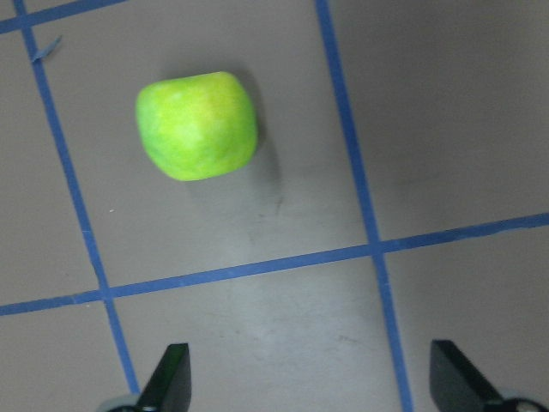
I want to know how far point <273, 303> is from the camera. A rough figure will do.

0.33 m

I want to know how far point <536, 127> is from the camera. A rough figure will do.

0.29 m

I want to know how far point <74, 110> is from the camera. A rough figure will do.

0.32 m

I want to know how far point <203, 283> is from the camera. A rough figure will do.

0.34 m

